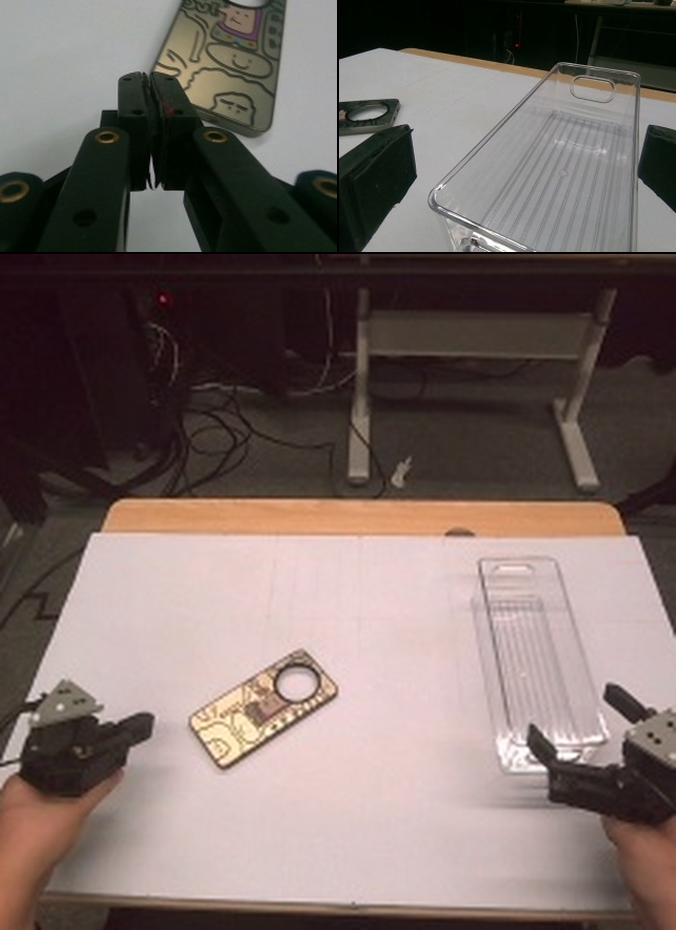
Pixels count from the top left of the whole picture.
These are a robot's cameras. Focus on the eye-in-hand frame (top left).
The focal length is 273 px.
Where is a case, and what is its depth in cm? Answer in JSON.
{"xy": [231, 44], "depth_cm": 19.0}
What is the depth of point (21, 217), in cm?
5.5
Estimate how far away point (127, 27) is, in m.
0.202
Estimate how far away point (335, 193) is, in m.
0.061
